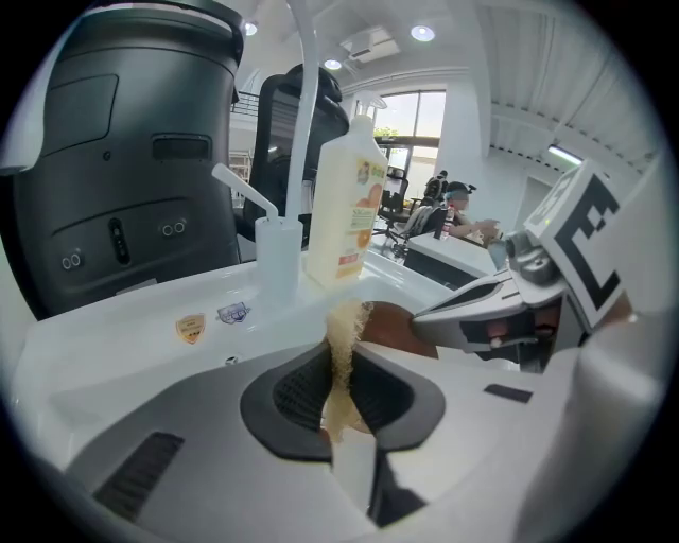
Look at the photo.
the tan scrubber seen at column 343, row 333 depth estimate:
9.3 cm
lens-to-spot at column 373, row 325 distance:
15.1 cm
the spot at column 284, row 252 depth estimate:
18.1 cm
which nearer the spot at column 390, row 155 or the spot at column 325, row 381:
the spot at column 325, row 381
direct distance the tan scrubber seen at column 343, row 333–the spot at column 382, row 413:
5.0 cm
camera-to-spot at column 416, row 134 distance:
365.5 cm
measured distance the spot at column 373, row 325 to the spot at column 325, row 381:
7.8 cm
